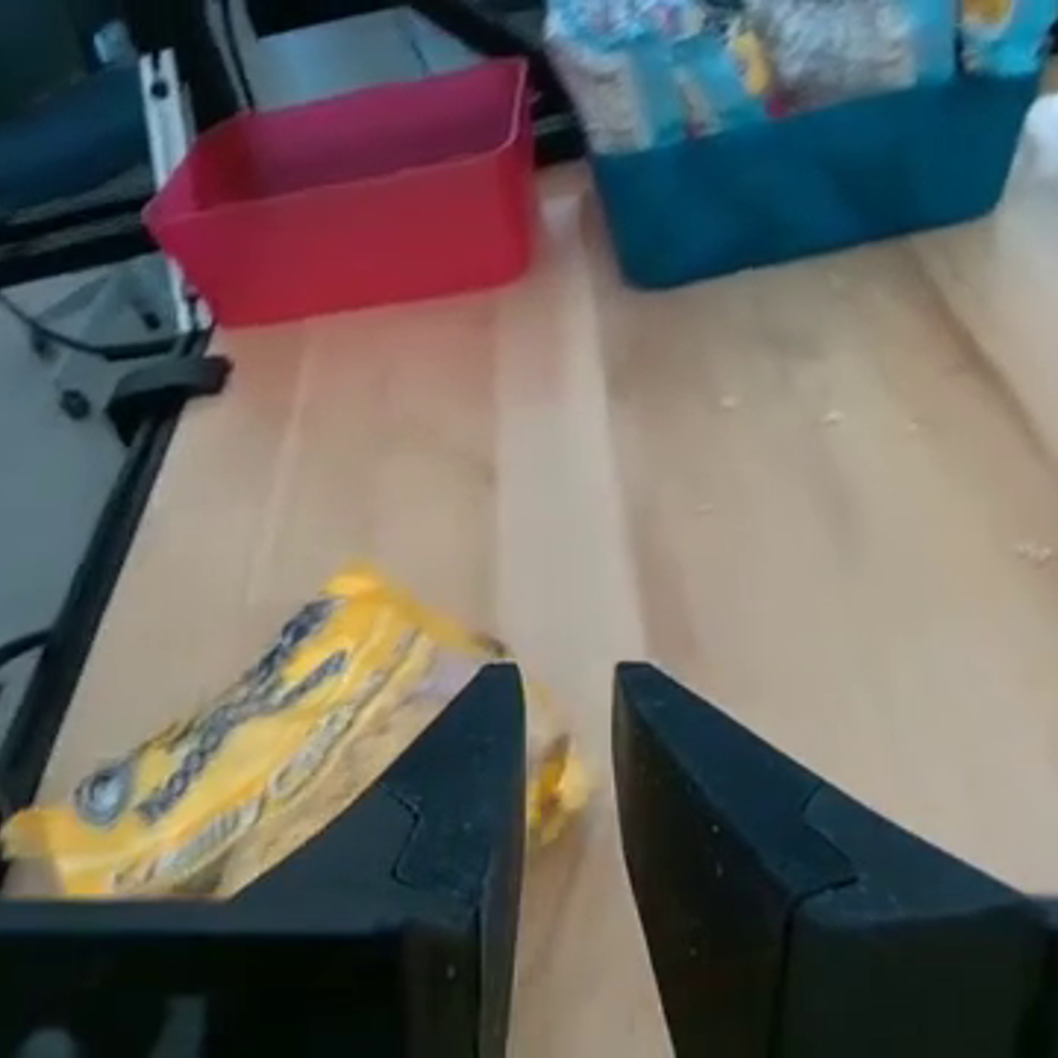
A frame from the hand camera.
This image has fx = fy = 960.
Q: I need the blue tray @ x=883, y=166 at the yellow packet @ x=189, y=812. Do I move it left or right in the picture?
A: left
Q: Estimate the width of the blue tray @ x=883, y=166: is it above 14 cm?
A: no
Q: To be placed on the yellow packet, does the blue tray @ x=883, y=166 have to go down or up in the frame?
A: down
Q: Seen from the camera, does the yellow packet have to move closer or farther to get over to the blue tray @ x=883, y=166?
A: farther
